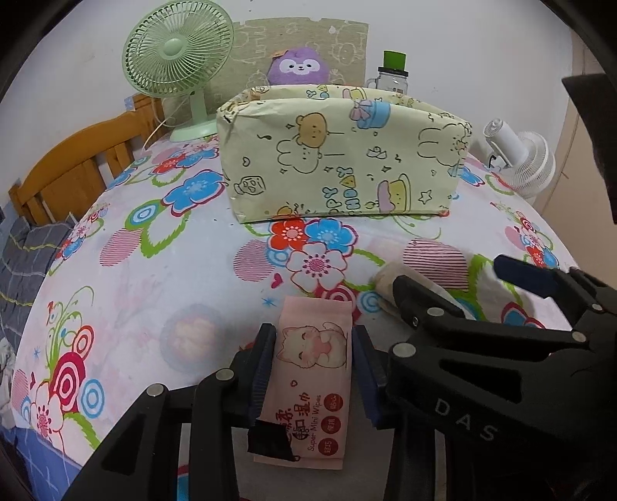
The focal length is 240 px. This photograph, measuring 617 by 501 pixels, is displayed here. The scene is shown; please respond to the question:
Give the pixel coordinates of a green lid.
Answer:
[395, 61]

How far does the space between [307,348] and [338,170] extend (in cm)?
12.0

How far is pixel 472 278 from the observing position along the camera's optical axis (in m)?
0.154

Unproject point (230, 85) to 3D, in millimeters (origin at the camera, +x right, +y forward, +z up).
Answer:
(-208, 452, 477)

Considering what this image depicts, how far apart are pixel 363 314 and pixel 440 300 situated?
0.053 meters

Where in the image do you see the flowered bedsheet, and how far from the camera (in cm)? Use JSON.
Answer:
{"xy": [162, 278], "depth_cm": 15.4}

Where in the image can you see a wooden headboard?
(73, 170)

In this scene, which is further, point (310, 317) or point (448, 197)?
point (448, 197)

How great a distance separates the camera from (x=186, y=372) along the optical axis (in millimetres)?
110

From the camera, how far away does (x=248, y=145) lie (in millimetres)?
134

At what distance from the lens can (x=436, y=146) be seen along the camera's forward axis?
14.5 centimetres

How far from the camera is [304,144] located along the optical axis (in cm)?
14.0

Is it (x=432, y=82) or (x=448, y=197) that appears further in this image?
(x=432, y=82)

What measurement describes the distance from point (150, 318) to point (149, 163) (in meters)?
0.349

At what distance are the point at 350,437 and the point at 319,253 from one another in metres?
0.121

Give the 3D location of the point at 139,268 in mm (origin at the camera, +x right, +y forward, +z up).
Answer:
(-144, 161, 1)

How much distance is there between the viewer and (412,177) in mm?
167

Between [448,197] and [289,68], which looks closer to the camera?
[448,197]

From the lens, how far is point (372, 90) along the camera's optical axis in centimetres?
22.5

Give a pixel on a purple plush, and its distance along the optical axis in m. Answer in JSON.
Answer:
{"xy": [299, 66], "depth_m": 0.382}

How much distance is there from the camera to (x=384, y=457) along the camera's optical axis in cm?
8.3

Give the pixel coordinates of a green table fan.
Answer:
(177, 50)
